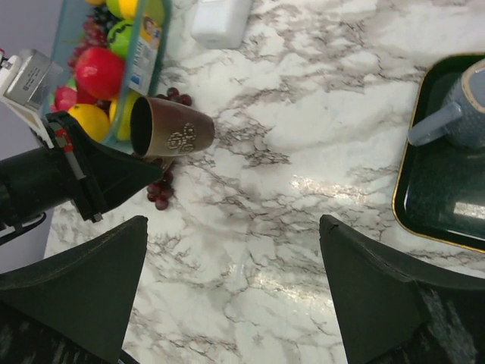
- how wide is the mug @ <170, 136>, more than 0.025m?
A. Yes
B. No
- A
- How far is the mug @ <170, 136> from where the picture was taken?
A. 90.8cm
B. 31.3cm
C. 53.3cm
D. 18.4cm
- B
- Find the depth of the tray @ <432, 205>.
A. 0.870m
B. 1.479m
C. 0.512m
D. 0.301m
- D
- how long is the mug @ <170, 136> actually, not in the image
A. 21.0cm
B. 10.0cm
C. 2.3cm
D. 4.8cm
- B
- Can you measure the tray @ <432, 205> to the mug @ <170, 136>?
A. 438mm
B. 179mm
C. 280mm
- C
